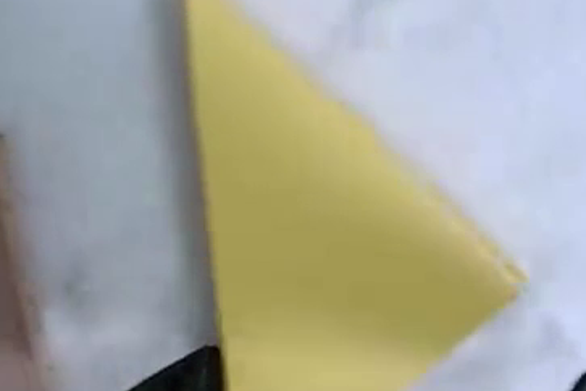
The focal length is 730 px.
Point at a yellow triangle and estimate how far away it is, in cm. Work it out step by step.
Location: (351, 275)
Opposite edges: (210, 245), (462, 217)
Size in the image = √((462 - 210)² + (245 - 217)²) = 254 px
Physical size ≈ 4.1 cm
Depth = focal length × physical size / size in the image = 730 × 4.1 / 254 = 11.8 cm
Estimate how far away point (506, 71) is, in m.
0.108
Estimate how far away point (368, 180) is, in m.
0.112
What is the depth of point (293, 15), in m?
0.105
